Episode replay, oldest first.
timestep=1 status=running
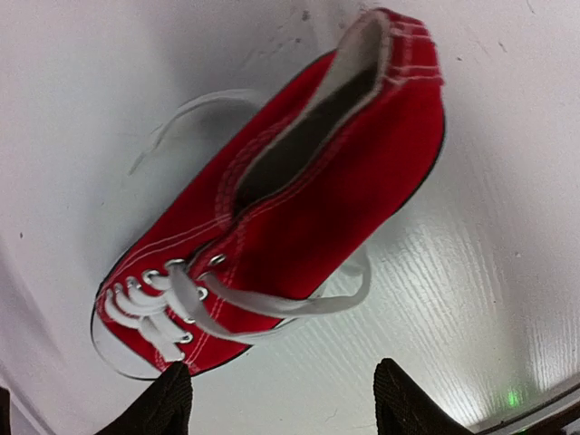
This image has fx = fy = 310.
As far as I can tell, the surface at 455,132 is 5 in from the camera.
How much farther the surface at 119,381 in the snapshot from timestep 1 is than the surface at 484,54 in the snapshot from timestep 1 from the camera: 6 in.
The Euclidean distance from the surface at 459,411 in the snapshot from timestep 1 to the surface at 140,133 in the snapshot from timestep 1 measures 11 in.
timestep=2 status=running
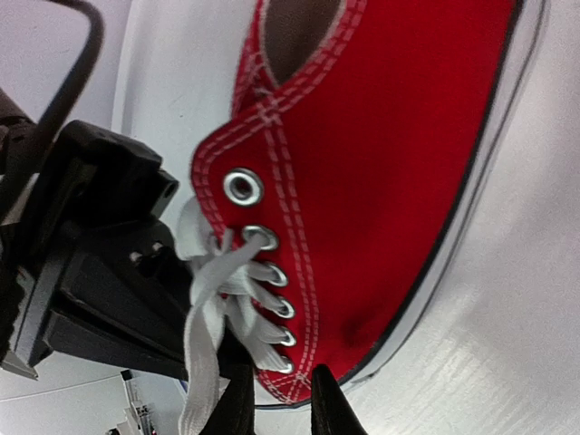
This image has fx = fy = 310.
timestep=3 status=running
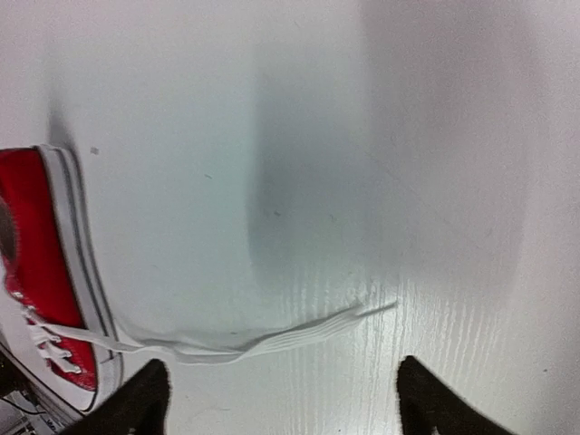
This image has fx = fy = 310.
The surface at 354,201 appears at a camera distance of 5 in.
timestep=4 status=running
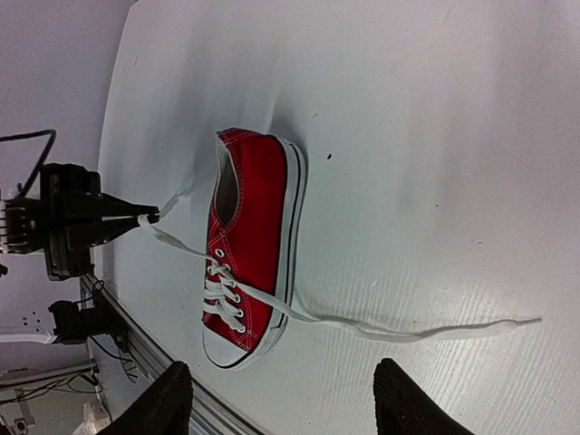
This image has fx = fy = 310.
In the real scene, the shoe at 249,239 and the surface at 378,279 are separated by 4 in, point to point.
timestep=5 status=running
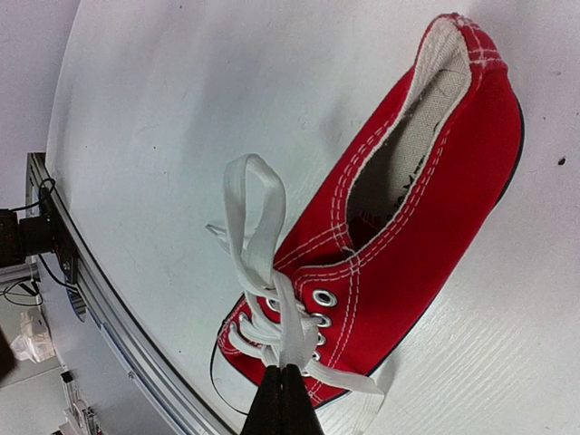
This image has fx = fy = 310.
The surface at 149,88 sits 10 in from the camera.
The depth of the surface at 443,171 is 4 in.
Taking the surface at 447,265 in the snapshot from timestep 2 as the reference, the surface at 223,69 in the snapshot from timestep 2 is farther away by 4 in.
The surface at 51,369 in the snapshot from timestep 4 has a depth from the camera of 26 in.
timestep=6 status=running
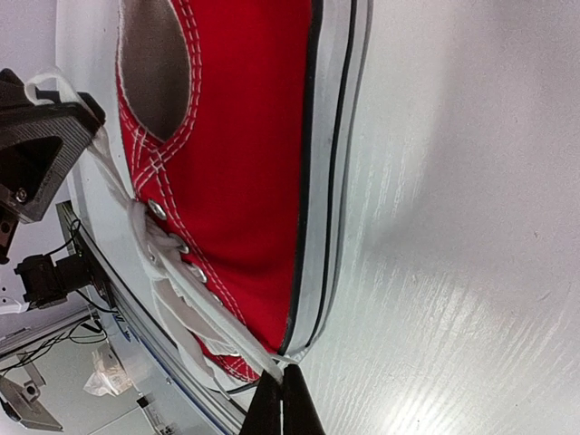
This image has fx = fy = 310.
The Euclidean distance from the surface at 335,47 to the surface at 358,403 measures 7 in.
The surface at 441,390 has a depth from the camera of 4 in.
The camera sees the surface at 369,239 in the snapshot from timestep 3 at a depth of 5 in.
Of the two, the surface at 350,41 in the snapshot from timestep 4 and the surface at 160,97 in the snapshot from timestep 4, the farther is the surface at 160,97 in the snapshot from timestep 4.
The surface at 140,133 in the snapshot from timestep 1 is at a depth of 7 in.
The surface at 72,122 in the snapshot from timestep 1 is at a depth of 7 in.
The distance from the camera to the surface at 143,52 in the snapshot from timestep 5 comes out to 10 in.
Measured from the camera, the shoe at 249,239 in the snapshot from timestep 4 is 10 in away.
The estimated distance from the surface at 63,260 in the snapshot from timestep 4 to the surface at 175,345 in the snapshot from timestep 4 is 11 in.
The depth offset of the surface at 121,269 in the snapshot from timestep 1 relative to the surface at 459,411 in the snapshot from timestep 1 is -1 in.
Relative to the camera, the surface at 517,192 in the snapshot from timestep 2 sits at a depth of 3 in.
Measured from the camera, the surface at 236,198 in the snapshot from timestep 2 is 3 in away.
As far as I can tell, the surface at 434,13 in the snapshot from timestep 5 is 5 in from the camera.
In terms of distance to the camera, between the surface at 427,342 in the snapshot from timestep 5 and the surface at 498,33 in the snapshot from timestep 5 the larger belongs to the surface at 427,342 in the snapshot from timestep 5.
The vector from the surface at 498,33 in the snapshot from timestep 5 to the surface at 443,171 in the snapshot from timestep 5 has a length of 4 in.
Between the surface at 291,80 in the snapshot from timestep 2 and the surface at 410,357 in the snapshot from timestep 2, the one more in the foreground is the surface at 291,80 in the snapshot from timestep 2.
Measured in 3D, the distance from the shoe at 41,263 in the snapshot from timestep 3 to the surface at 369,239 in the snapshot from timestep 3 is 8 in.
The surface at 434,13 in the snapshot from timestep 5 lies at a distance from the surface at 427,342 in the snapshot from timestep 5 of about 7 in.
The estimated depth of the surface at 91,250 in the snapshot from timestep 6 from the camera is 19 in.
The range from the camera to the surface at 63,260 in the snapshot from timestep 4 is 8 in.
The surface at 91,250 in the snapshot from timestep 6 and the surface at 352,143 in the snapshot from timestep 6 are 21 in apart.
